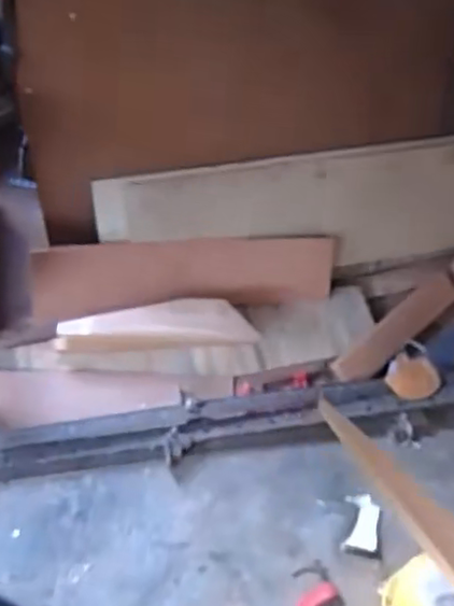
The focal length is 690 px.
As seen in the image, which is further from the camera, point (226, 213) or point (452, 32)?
point (226, 213)

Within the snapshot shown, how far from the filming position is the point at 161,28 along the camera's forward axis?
120.1 centimetres

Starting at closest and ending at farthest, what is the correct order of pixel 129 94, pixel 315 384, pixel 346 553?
1. pixel 129 94
2. pixel 346 553
3. pixel 315 384

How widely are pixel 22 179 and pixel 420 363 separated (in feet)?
3.528

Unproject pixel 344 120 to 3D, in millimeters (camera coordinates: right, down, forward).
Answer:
(241, -379, 1425)

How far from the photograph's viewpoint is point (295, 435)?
152.9cm

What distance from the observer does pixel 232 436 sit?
1.540m

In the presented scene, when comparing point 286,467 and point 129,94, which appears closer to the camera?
point 129,94

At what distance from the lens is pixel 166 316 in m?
1.571

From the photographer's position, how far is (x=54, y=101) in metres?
1.308

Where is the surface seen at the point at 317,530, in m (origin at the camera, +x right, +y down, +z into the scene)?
(0.186, 0.470, 1.465)

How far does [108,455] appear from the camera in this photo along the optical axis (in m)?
1.489

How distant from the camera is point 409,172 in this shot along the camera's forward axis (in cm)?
164.3

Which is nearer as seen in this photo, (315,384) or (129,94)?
(129,94)

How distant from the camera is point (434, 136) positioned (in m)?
1.665

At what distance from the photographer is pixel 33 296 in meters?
1.555

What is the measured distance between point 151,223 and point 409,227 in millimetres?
640

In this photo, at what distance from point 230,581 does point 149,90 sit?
0.963 m

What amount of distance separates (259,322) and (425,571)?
0.652m

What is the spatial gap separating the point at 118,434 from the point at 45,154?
62.6cm

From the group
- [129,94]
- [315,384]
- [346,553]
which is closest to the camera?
[129,94]

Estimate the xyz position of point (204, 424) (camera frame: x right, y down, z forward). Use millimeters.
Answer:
(-51, 266, 1519)

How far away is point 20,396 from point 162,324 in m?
0.361
